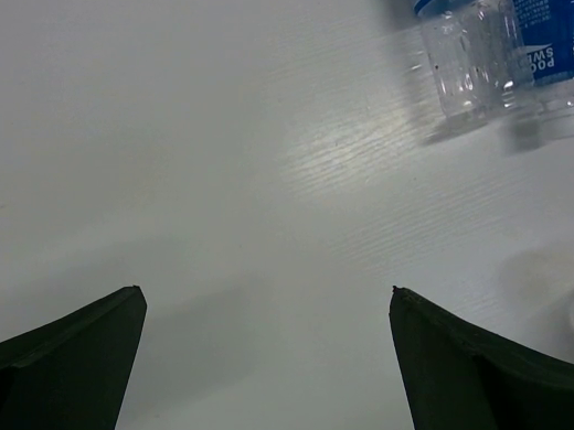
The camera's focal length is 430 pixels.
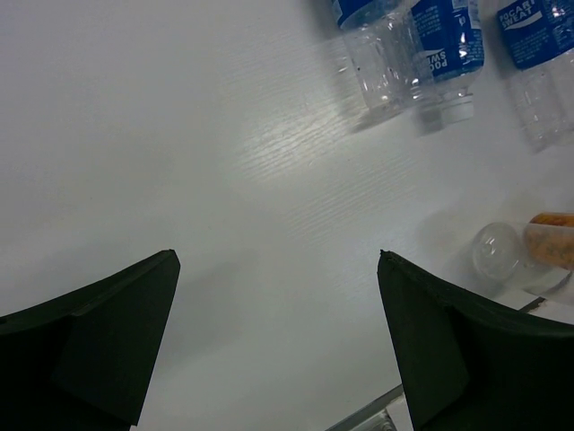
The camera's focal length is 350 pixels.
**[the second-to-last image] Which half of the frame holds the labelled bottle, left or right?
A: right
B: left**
A: right

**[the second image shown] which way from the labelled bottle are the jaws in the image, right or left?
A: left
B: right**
A: left

